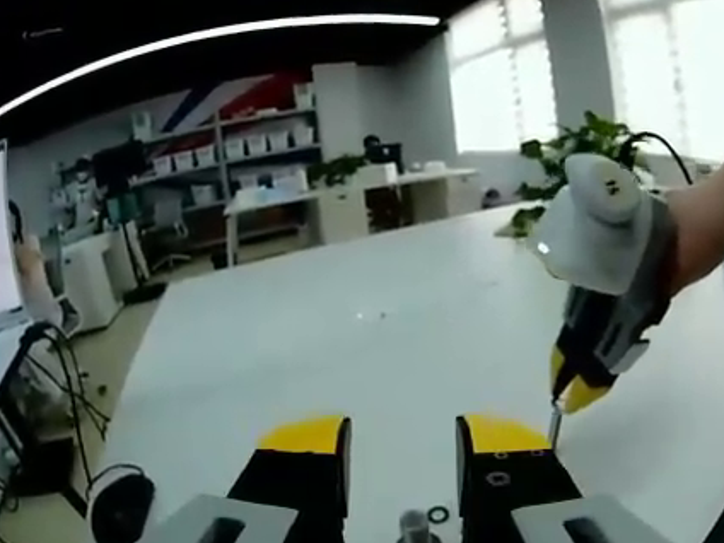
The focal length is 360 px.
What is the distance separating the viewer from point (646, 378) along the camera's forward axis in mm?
332

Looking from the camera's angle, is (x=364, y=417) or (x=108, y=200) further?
(x=108, y=200)

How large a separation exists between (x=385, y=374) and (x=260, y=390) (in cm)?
17.7

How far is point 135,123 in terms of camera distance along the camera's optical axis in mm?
4399

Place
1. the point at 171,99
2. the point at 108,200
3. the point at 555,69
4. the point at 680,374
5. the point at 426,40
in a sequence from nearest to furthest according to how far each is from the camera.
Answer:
the point at 680,374
the point at 555,69
the point at 108,200
the point at 426,40
the point at 171,99

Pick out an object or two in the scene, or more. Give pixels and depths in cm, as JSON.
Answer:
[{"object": "stud", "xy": [419, 538], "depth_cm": 19.2}]

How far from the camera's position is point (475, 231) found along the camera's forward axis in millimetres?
1107

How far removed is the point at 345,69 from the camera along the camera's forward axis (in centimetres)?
509.1

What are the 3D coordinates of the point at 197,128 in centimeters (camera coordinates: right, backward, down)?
(-254.6, -477.0, -210.5)

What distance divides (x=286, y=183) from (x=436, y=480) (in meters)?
3.410

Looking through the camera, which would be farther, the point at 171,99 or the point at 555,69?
the point at 171,99

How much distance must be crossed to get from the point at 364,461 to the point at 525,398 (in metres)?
0.196

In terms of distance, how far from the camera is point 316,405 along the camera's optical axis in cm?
43.1

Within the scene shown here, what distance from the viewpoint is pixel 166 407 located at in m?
0.449

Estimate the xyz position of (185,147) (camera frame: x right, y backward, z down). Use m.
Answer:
(-2.723, -4.790, -1.824)

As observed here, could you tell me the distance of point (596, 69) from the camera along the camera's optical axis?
1.950 metres

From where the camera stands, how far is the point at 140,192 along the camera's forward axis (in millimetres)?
4651

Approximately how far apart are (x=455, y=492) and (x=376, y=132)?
573.4 cm
